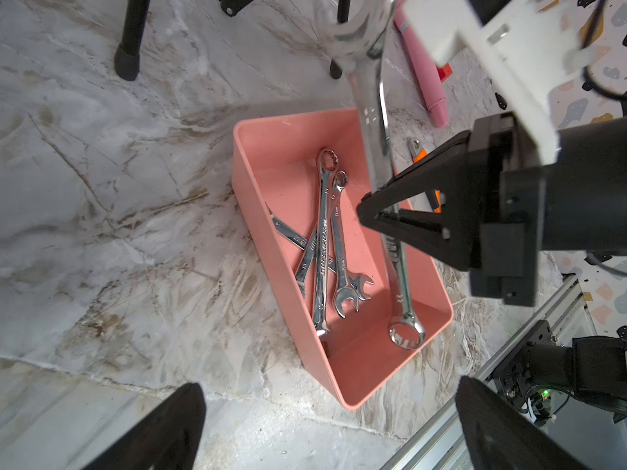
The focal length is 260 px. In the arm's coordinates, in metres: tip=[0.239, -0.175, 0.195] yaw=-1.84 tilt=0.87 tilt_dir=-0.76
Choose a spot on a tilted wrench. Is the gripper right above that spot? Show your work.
Tilted wrench: pixel (375, 134)
Spot straight below the gripper: (235, 350)
Error right in the picture ≈ 0.037 m
Error up in the picture ≈ 0.124 m
Picture right, in the arm's axes = (cos(yaw), sin(yaw)) = (cos(-1.84), sin(-1.84)) = (-0.266, -0.964)
Picture up, in the arm's axes = (-sin(yaw), cos(yaw)) = (0.964, -0.266)
Move = error right × picture right + error up × picture up = 0.037 × (-0.266, -0.964) + 0.124 × (0.964, -0.266) = (0.110, -0.069) m
New position = tip + move = (0.239, -0.175) + (0.110, -0.069) = (0.349, -0.244) m
Length of the move = √(0.110² + (-0.069)²) = 0.130 m
Lined up (within 0.02 m)? 0.130 ≥ 0.02, so no
